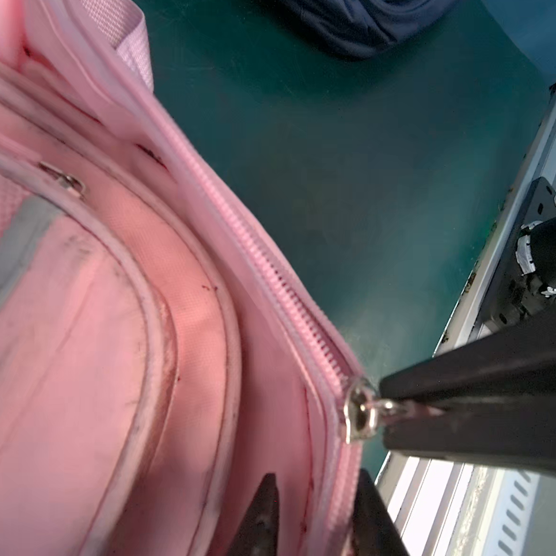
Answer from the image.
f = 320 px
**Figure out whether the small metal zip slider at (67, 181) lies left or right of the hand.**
left

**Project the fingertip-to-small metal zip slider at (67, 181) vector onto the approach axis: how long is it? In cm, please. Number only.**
7.2

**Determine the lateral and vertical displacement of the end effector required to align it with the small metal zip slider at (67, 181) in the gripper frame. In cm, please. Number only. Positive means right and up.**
[-10.2, 6.6]

